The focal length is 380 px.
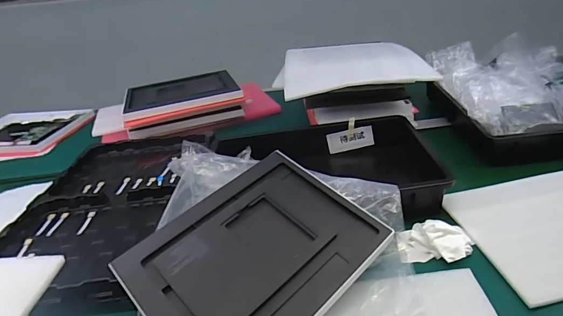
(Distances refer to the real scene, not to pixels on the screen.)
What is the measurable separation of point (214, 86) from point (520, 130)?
2.501 ft

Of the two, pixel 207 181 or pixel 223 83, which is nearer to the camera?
pixel 207 181

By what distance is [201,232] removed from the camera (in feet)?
1.808

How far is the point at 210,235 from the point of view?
547 millimetres

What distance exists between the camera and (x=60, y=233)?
69.8 cm

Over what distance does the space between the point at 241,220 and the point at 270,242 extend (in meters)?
0.059

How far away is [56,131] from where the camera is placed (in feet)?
3.757

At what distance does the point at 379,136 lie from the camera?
0.847m

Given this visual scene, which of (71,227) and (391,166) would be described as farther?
(391,166)

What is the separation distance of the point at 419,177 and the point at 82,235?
2.036ft

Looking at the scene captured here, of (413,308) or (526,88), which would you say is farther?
(526,88)

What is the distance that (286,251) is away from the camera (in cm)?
52.2

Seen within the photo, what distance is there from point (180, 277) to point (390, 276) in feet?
0.897

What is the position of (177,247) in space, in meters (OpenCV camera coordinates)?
(-0.139, 0.121, 0.535)

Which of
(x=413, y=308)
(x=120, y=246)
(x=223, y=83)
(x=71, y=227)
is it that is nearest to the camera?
(x=413, y=308)

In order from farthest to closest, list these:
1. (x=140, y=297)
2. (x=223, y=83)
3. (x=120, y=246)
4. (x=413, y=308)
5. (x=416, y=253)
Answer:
(x=223, y=83), (x=120, y=246), (x=416, y=253), (x=140, y=297), (x=413, y=308)

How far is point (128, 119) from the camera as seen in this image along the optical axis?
964 millimetres

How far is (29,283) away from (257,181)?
30.5 cm

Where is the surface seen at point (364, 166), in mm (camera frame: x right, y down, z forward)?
(198, 20, 876)

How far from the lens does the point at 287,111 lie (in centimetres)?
112.6

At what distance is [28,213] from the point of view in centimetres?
72.8

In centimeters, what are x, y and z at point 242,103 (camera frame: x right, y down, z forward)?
(-10.5, -15.0, 104.7)

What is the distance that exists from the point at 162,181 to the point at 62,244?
202 mm
